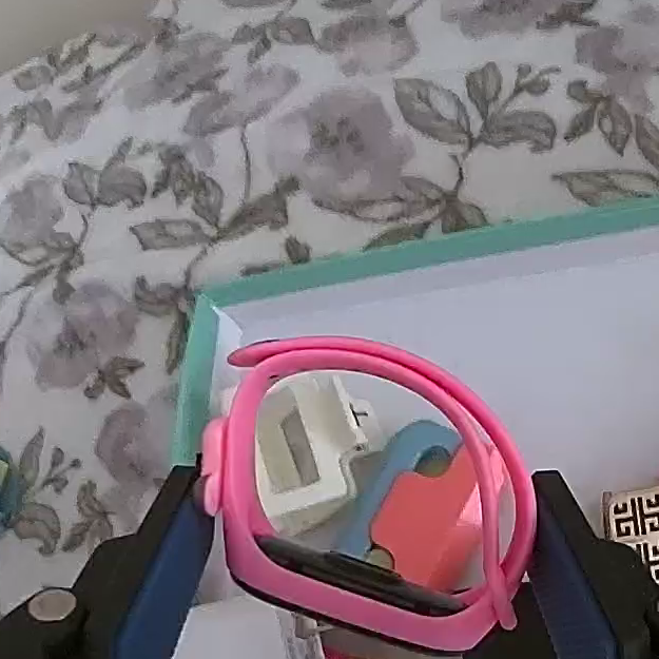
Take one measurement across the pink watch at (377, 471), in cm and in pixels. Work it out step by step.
Physical size: about 4.9 cm
Edge pixels: (330, 623), (413, 356)
Apparent size = sqrt((413 - 330)^2 + (623 - 356)^2) = 280 px
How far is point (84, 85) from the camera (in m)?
0.431
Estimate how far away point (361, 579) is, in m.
0.104
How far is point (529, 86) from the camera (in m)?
0.284
